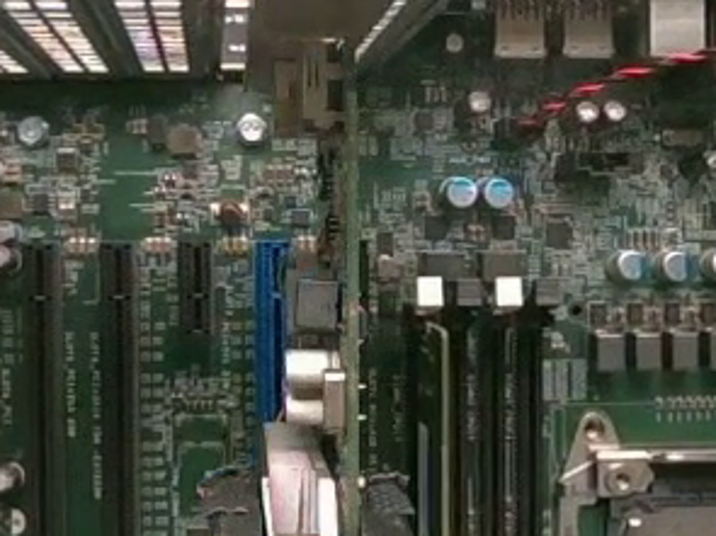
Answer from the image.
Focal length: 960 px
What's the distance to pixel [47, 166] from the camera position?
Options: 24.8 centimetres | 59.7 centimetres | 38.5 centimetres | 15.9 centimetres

24.8 centimetres

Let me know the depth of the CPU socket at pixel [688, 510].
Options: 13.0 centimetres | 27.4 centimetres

27.4 centimetres

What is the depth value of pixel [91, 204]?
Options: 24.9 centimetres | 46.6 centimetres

24.9 centimetres

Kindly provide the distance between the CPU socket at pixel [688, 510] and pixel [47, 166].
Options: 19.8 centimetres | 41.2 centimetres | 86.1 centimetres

19.8 centimetres

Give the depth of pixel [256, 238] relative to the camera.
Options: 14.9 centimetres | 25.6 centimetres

25.6 centimetres

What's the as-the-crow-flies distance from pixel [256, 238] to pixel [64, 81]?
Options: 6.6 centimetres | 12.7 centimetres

6.6 centimetres

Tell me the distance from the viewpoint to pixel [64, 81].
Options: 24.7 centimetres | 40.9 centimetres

24.7 centimetres

